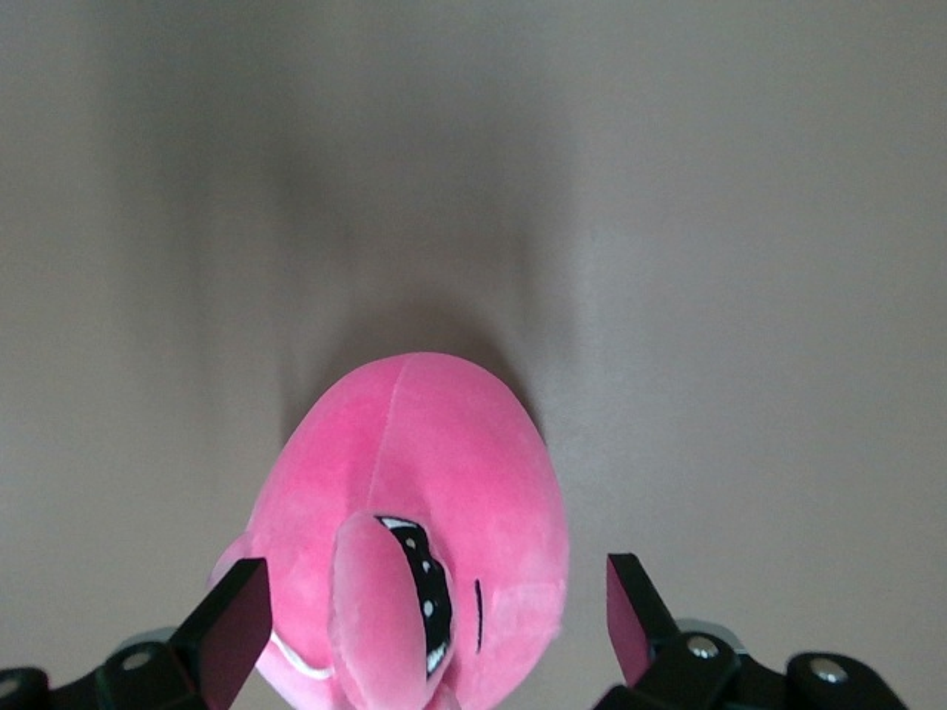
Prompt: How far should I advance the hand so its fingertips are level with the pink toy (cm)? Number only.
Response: 3.5

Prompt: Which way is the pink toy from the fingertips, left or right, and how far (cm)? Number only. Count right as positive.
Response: -1.3

